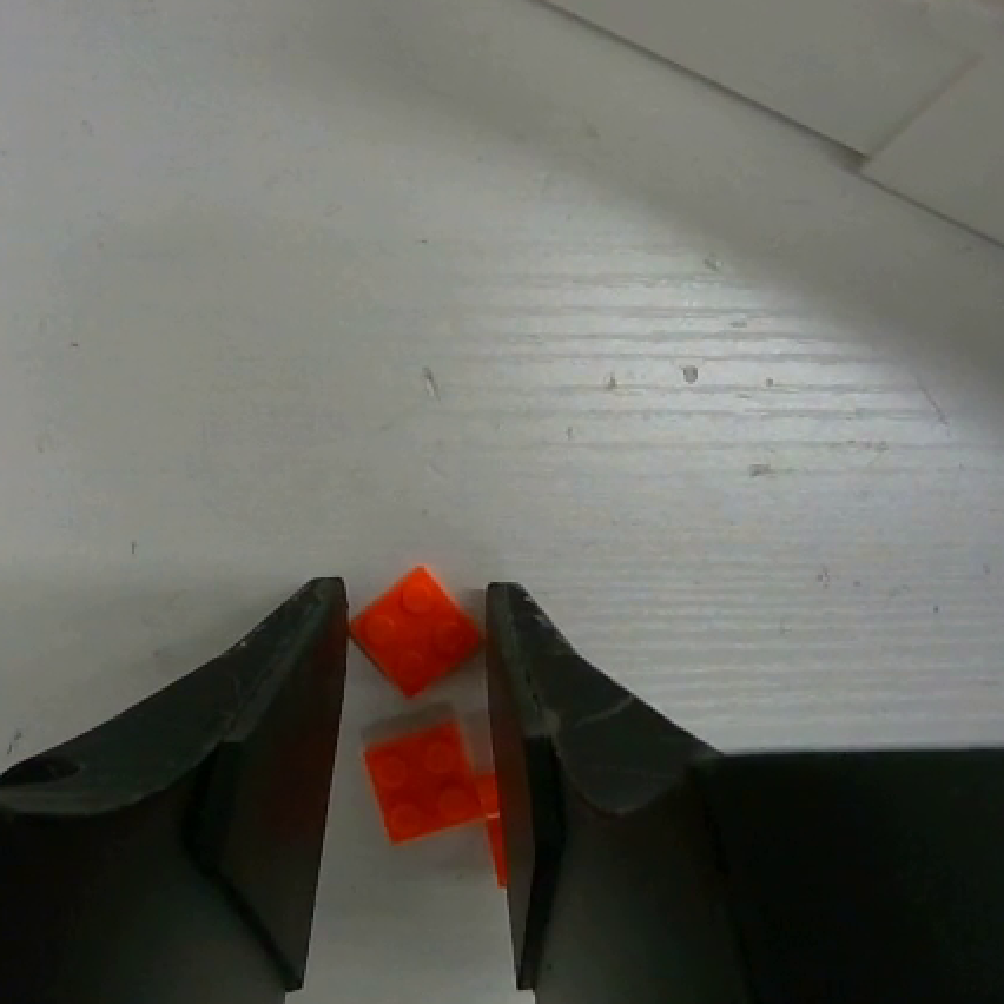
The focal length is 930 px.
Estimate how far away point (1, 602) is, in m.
0.154
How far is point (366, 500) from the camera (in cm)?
15.5
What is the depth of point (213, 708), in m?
0.092
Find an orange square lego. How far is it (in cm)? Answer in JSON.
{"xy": [408, 630], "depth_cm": 15.2}
